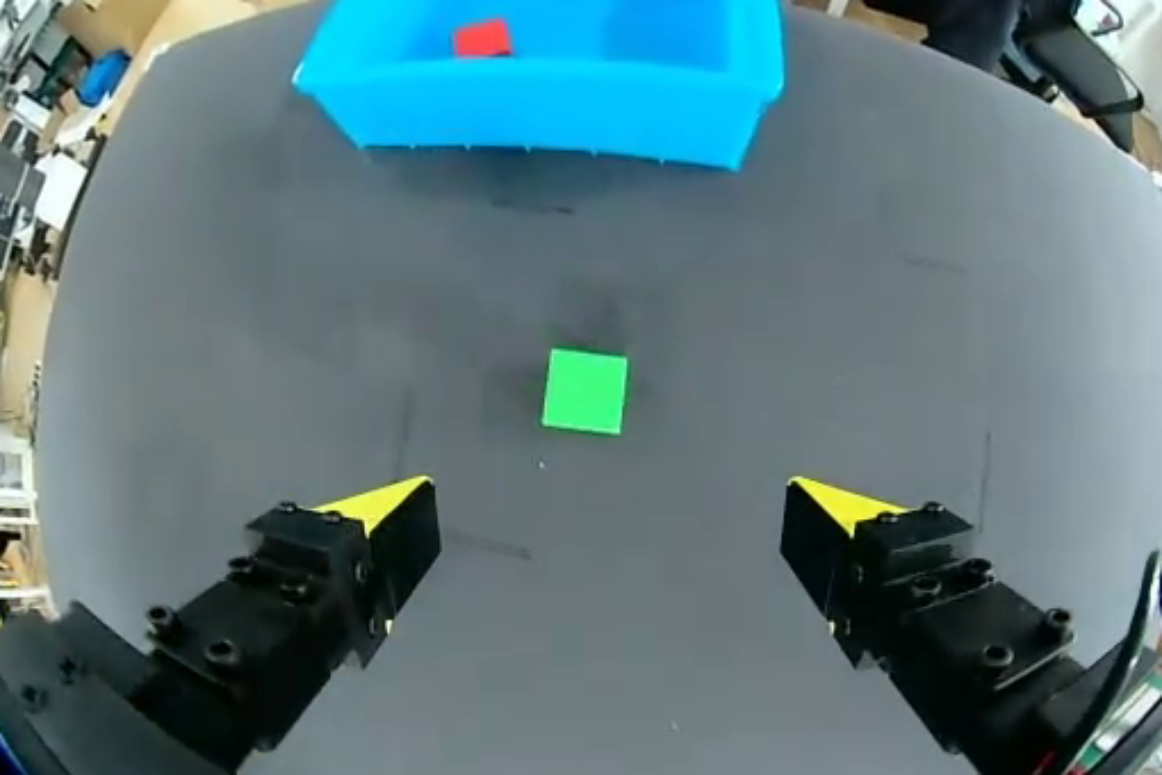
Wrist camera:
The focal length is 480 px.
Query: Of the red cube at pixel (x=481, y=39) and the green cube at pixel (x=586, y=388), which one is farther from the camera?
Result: the red cube
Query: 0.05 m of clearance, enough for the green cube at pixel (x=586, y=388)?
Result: yes
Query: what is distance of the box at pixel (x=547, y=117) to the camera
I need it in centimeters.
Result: ~20.4 cm
